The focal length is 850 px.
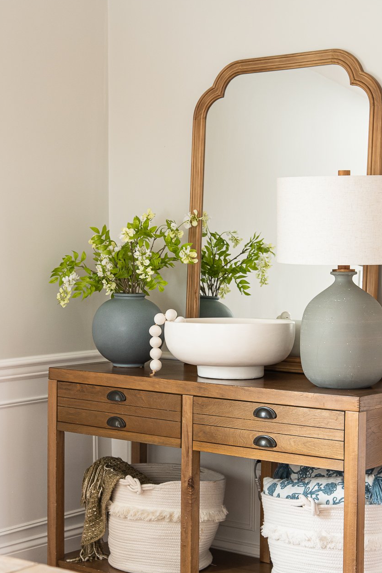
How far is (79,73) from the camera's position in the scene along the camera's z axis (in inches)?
146

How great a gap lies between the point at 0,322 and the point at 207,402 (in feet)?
3.25

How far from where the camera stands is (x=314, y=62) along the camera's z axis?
3.19 m

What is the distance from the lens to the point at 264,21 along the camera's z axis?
3365 mm

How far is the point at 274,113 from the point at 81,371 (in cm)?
123

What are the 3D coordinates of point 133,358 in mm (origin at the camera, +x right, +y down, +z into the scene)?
(-222, 280, 3321)

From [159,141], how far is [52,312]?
0.87 metres

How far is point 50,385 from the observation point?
3.33 m

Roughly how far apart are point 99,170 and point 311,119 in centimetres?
109

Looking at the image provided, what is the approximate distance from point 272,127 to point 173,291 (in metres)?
0.85

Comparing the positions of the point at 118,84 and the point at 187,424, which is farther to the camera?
the point at 118,84

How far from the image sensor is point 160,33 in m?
3.68

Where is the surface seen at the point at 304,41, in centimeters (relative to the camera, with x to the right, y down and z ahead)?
(43, -93, 325)

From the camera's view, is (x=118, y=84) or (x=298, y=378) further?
(x=118, y=84)

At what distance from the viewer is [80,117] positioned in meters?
3.74

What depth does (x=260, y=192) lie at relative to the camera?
331 cm

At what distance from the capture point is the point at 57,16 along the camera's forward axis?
3624 millimetres

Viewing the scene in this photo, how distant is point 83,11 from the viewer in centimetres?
374

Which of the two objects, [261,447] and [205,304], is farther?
[205,304]

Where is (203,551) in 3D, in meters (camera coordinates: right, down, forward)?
(0.05, 0.99, 3.18)

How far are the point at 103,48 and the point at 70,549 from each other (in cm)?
221
